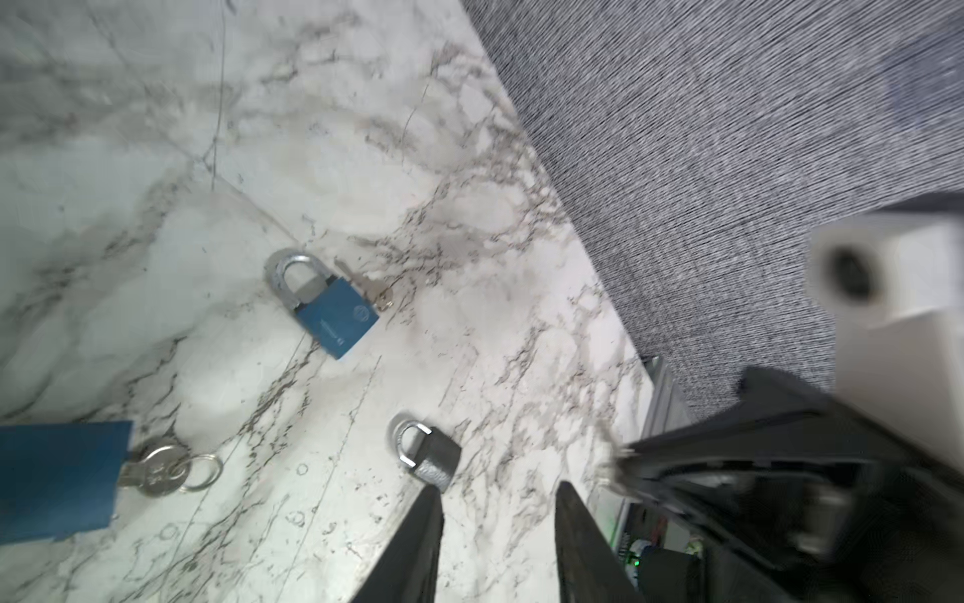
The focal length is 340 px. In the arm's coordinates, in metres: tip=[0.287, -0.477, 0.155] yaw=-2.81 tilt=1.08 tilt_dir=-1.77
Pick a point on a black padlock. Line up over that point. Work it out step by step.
Black padlock: pixel (433, 466)
Spot straight below the gripper: (319, 483)
Gap right in the picture ≈ 0.067 m
Gap up in the picture ≈ 0.007 m
Picture right, in the arm's axes = (cos(yaw), sin(yaw)) = (cos(-2.81), sin(-2.81)) = (-0.946, -0.326)
Picture up, in the arm's axes = (-sin(yaw), cos(yaw)) = (0.326, -0.946)
Move = gap right × picture right + gap up × picture up = 0.067 × (-0.946, -0.326) + 0.007 × (0.326, -0.946) = (-0.061, -0.028) m
Goal = tip + move = (0.287, -0.477) + (-0.061, -0.028) = (0.226, -0.505) m
Length of the move = √((-0.061)² + (-0.028)²) = 0.067 m
Lined up to begin with (within 0.02 m)? 0.067 ≥ 0.02, so no
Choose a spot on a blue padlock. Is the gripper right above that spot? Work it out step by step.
Blue padlock: pixel (336, 317)
Spot straight below the gripper: (319, 483)
Gap right in the picture ≈ -0.011 m, ignoring height (the point only appears right of the landing spot because of the viewpoint)
Gap up in the picture ≈ 0.085 m
Picture right, in the arm's axes = (cos(yaw), sin(yaw)) = (cos(-2.81), sin(-2.81)) = (-0.946, -0.326)
Picture up, in the arm's axes = (-sin(yaw), cos(yaw)) = (0.326, -0.946)
Move = gap right × picture right + gap up × picture up = -0.011 × (-0.946, -0.326) + 0.085 × (0.326, -0.946) = (0.038, -0.077) m
Goal = tip + move = (0.287, -0.477) + (0.038, -0.077) = (0.325, -0.554) m
Length of the move = √(0.038² + (-0.077)²) = 0.086 m
Lined up (within 0.02 m)? 0.086 ≥ 0.02, so no
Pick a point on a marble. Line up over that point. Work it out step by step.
Marble: pixel (212, 134)
Spot straight below the gripper: (319, 483)
Gap right in the picture ≈ -0.092 m
Gap up in the picture ≈ 0.173 m
Picture right, in the arm's axes = (cos(yaw), sin(yaw)) = (cos(-2.81), sin(-2.81)) = (-0.946, -0.326)
Picture up, in the arm's axes = (-sin(yaw), cos(yaw)) = (0.326, -0.946)
Move = gap right × picture right + gap up × picture up = -0.092 × (-0.946, -0.326) + 0.173 × (0.326, -0.946) = (0.143, -0.134) m
Goal = tip + move = (0.287, -0.477) + (0.143, -0.134) = (0.430, -0.611) m
Length of the move = √(0.143² + (-0.134)²) = 0.196 m
Lined up to begin with (within 0.02 m)? 0.196 ≥ 0.02, so no
